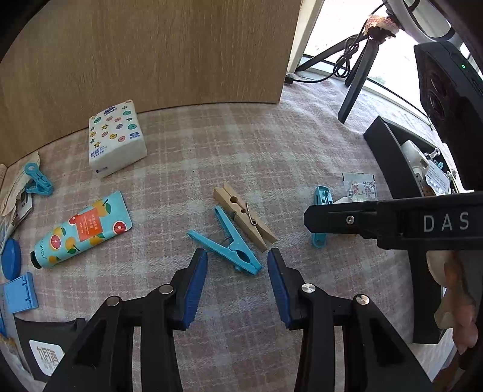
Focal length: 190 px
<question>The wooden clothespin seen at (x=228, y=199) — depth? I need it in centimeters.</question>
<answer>13.5</answer>
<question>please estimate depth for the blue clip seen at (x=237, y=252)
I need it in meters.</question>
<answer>0.122</answer>
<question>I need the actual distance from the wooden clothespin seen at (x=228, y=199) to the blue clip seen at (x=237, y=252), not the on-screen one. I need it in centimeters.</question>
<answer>3.9</answer>
